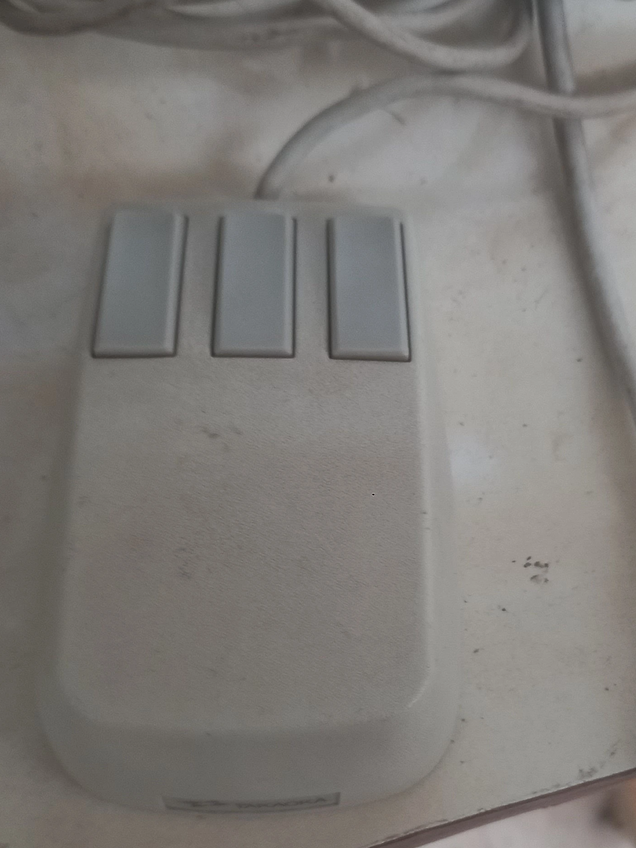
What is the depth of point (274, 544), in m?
0.186
